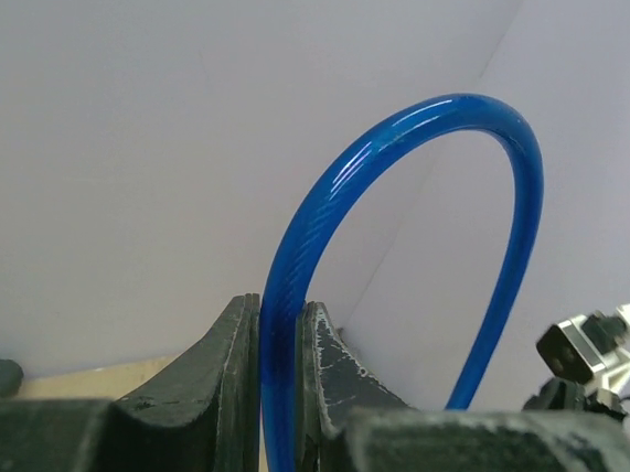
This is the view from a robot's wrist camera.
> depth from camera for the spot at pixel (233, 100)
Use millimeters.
525
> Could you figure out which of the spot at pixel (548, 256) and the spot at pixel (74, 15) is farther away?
spot at pixel (548, 256)
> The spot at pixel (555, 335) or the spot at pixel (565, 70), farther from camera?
spot at pixel (565, 70)
